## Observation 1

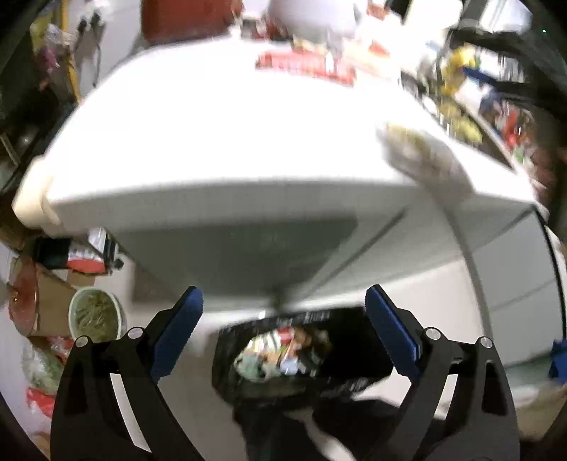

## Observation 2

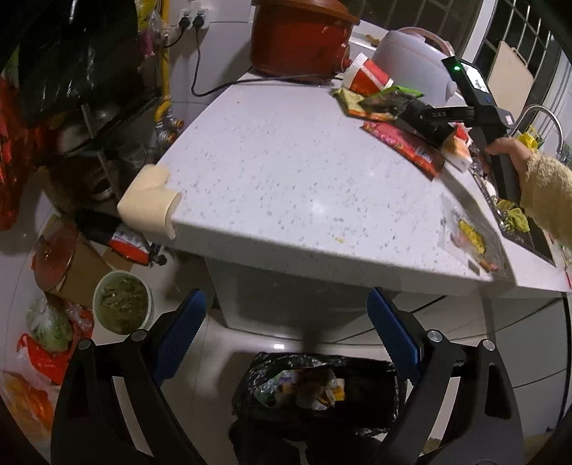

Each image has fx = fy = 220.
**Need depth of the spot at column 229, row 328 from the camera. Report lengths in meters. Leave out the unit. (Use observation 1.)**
0.428

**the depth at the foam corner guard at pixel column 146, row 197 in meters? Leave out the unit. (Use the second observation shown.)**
0.148

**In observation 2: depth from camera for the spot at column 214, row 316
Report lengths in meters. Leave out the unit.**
0.801

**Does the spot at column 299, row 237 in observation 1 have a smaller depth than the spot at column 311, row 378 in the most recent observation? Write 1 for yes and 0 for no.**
1

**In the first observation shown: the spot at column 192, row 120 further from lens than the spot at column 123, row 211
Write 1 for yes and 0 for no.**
1

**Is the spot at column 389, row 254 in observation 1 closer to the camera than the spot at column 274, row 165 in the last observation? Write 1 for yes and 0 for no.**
0

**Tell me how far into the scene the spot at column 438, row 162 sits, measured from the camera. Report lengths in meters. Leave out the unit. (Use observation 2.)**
0.267

